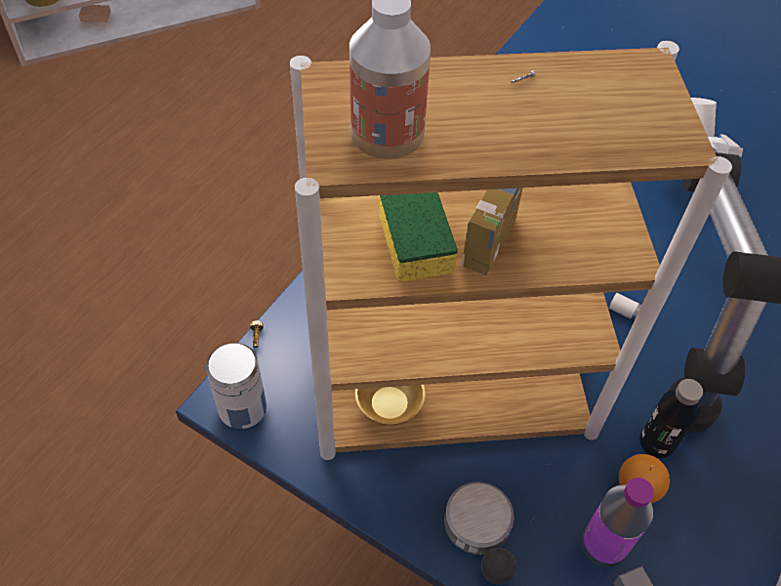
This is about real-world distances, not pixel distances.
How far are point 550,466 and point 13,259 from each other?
5.114 ft

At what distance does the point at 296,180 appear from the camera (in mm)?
2316

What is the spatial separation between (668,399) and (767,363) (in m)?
0.27

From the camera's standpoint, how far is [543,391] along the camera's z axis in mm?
1188

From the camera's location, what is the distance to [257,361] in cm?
108.5

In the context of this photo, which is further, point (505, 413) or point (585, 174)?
point (505, 413)

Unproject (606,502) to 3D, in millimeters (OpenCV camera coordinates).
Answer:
(248, 240, 978)

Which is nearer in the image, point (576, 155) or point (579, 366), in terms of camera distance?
point (576, 155)

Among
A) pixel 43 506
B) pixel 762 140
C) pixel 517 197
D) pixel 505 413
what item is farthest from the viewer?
pixel 43 506

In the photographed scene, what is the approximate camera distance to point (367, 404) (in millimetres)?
1159

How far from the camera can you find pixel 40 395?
6.285 ft

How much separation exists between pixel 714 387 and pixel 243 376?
597mm

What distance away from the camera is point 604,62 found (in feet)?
2.70

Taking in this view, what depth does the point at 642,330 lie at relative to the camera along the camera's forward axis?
3.095 ft

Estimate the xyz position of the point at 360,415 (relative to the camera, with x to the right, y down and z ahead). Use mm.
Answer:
(-40, 166, 1159)

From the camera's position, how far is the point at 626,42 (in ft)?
5.46

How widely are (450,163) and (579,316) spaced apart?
394 millimetres

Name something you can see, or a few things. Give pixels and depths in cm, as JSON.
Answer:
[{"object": "sponge", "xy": [418, 235], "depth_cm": 85.9}, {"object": "bottle", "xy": [389, 82], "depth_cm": 67.1}]
